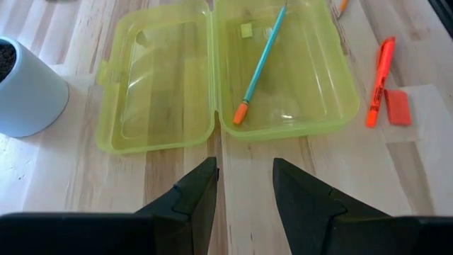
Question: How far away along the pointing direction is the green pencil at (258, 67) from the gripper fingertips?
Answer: Around 8.1 inches.

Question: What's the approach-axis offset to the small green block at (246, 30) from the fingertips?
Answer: Around 10.3 inches.

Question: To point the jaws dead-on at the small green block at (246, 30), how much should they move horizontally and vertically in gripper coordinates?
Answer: Right by 0.6 inches, up by 3.0 inches.

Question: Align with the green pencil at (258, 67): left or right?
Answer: Right.

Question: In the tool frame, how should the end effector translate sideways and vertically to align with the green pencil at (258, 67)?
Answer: Right by 1.1 inches, up by 1.2 inches.

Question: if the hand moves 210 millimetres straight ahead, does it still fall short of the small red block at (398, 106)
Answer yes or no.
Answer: No.

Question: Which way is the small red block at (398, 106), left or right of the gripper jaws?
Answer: Right.

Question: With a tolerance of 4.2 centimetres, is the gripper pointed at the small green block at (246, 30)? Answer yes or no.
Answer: No.

